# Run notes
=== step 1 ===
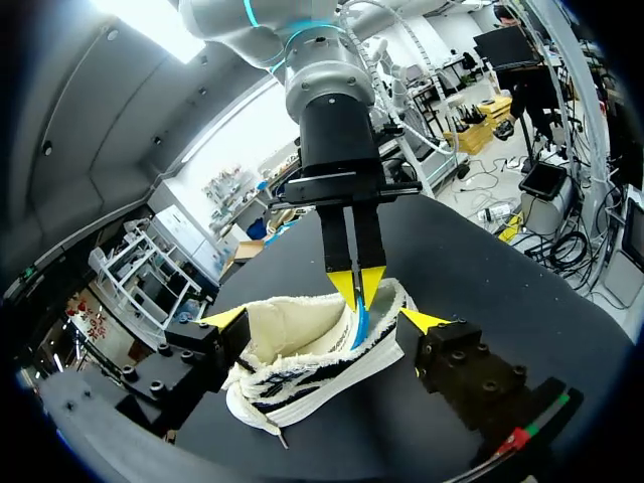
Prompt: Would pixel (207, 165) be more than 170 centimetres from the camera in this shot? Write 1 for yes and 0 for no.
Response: 1

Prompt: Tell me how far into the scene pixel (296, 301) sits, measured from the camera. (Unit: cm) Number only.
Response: 21

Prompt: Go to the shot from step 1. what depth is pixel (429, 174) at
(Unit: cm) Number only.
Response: 152

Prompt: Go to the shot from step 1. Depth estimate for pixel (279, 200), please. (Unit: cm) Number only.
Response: 19

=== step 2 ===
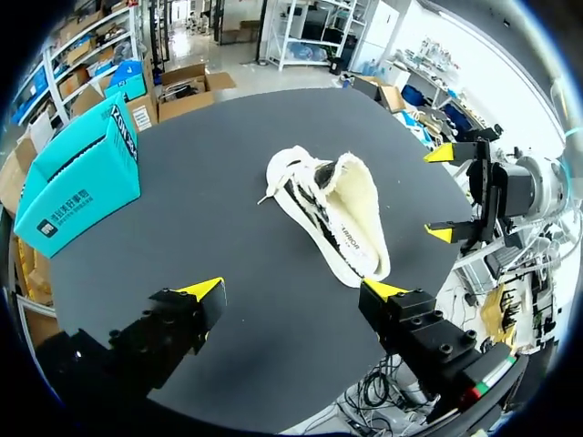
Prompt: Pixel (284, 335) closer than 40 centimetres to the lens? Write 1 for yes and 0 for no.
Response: 1

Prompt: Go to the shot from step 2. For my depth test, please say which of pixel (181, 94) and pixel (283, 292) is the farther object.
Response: pixel (181, 94)

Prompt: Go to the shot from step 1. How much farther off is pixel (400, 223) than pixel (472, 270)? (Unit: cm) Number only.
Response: 15

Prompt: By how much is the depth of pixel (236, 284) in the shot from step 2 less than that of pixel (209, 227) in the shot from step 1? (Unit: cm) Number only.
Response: 408

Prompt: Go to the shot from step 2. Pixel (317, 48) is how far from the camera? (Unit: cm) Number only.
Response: 236

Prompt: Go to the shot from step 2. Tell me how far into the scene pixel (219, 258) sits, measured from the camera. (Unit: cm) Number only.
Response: 26

